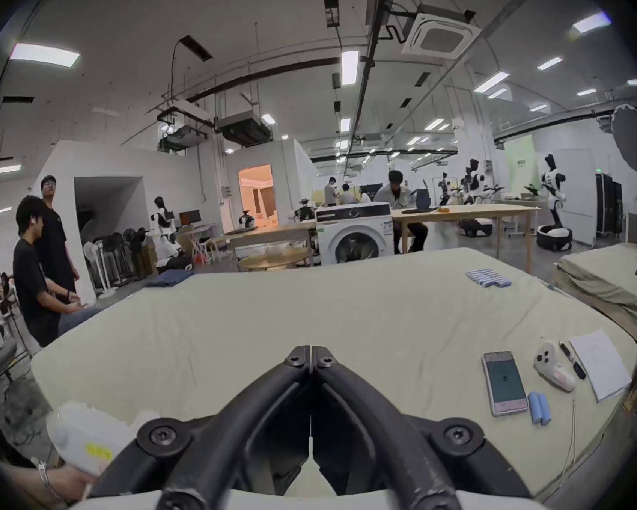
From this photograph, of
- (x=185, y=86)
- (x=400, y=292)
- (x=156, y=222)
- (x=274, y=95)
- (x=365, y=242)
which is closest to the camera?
(x=400, y=292)

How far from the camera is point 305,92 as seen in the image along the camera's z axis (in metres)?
6.493

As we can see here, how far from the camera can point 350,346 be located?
48.7 centimetres

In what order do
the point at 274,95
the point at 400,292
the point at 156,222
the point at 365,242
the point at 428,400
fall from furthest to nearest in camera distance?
the point at 274,95, the point at 156,222, the point at 365,242, the point at 400,292, the point at 428,400

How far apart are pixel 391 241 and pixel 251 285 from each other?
1.136 metres

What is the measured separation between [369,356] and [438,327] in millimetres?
211

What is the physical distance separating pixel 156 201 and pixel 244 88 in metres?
5.190

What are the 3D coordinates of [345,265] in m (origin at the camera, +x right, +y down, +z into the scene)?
(0.143, 0.055, 1.135)

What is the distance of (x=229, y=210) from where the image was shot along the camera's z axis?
6.401 metres

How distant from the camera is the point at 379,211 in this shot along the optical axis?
157.9 cm

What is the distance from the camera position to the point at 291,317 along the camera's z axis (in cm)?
65.8

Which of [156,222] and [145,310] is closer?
[145,310]

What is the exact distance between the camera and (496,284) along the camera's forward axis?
0.618m

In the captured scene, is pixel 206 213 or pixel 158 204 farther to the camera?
pixel 206 213

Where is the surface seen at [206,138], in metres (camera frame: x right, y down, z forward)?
(-3.358, -3.540, 5.269)

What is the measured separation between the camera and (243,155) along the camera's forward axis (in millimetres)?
6189

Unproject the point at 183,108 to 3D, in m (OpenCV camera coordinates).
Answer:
(-2.722, -3.011, 3.104)

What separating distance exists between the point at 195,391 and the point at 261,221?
718.6 cm

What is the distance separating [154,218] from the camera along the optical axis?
121.75 inches

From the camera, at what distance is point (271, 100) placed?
6631 millimetres

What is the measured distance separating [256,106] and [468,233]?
27.028ft

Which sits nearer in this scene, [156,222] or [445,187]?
[156,222]

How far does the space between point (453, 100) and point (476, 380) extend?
792.9cm
